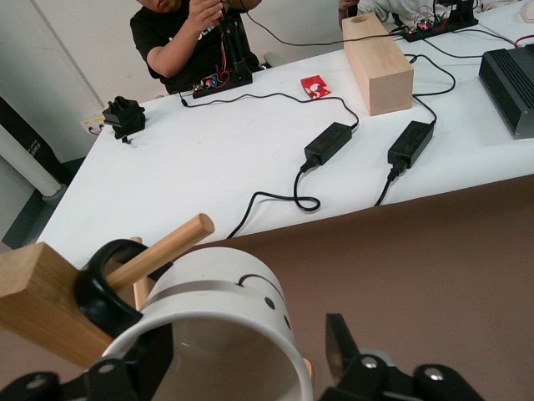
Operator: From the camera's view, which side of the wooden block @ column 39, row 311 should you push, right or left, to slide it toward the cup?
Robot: Left.
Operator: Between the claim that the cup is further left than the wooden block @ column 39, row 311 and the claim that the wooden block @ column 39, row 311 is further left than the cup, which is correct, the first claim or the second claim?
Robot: The second claim.
